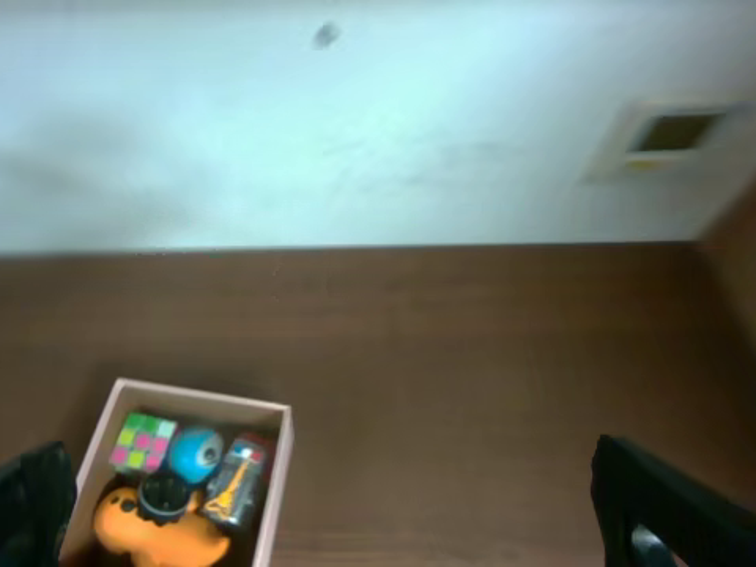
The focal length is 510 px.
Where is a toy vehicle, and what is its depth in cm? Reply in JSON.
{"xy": [230, 503], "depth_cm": 50.1}
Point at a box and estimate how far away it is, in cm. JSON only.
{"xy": [167, 400], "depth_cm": 55.0}
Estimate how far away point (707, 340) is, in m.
0.69
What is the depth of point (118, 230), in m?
0.73
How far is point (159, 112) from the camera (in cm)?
57.2
